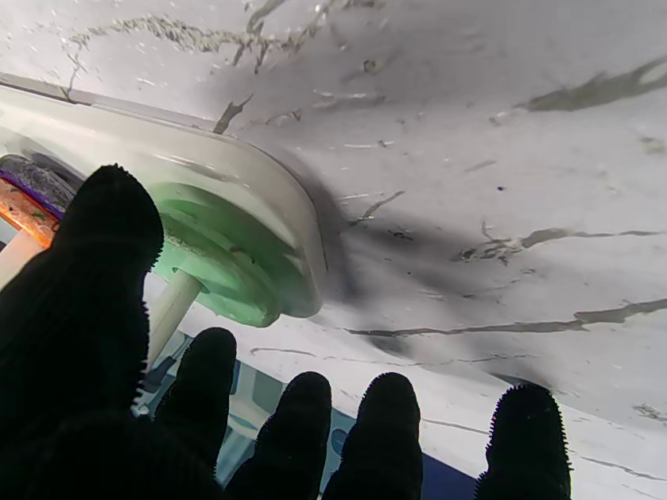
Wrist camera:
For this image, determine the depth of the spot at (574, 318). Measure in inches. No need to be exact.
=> 4 inches
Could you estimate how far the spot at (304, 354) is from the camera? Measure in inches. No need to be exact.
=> 10 inches
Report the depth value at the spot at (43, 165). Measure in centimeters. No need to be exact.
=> 16 centimeters
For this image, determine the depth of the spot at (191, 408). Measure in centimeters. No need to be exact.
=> 13 centimeters
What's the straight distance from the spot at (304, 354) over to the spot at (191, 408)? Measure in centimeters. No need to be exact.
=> 13 centimeters
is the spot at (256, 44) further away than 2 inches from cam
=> yes
